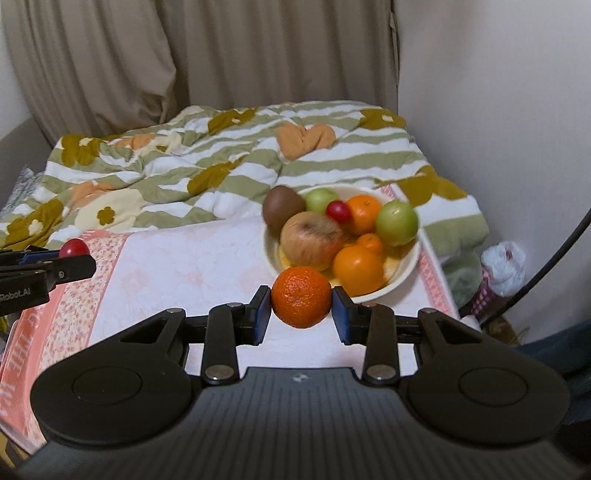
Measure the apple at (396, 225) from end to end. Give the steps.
Real size ≈ 5.3 cm
Edge pixels: (390, 245), (404, 202)
Apparent size = √((404 - 390)² + (245 - 202)²) = 45 px
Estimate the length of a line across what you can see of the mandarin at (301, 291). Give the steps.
Real size ≈ 3.1 cm
Edge pixels: (301, 266), (301, 328)
Apparent size = 328 - 266 = 62 px
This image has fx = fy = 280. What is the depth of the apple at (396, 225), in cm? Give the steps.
Distance = focal length · real size / apparent size = 280 · 5.3 / 45 = 33.0 cm
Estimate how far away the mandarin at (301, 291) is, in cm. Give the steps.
Distance = focal length · real size / apparent size = 280 · 3.1 / 62 = 14.0 cm
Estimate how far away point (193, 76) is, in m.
1.196
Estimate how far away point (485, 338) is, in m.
0.065
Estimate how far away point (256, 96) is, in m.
1.358
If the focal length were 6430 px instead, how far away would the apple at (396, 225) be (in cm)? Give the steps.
Distance = focal length · real size / apparent size = 6430 · 5.3 / 45 = 757.3 cm
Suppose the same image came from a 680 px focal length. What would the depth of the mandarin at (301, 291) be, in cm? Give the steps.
Distance = focal length · real size / apparent size = 680 · 3.1 / 62 = 34.0 cm
